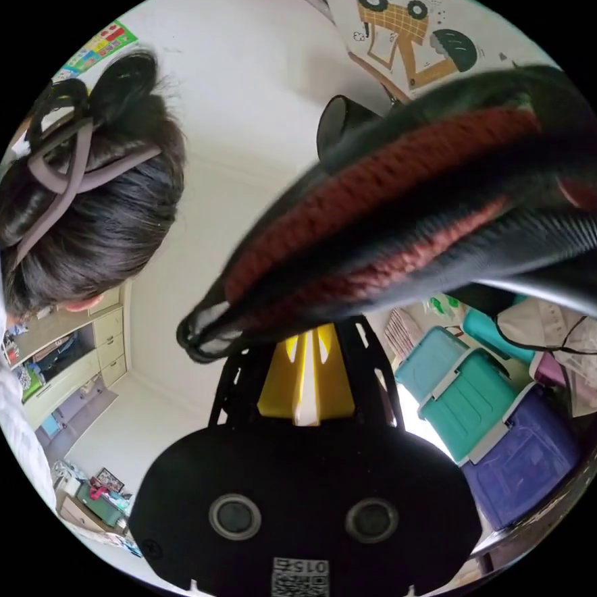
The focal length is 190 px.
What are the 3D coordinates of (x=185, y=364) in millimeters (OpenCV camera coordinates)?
(-1830, 1049, 2656)

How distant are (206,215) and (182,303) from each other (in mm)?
1220

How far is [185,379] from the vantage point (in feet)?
9.027

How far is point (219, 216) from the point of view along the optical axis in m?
2.069

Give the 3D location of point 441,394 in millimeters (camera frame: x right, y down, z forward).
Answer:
(945, 641, 949)

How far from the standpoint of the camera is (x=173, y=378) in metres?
2.755

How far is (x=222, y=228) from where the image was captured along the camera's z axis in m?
2.114

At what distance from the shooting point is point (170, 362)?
8.697 ft

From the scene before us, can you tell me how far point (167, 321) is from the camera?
244.3cm

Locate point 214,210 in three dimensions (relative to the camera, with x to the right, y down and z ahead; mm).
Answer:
(-1028, -1061, 2043)

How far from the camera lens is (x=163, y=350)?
259.2cm

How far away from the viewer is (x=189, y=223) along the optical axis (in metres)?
2.074

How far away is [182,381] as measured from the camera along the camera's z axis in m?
2.762
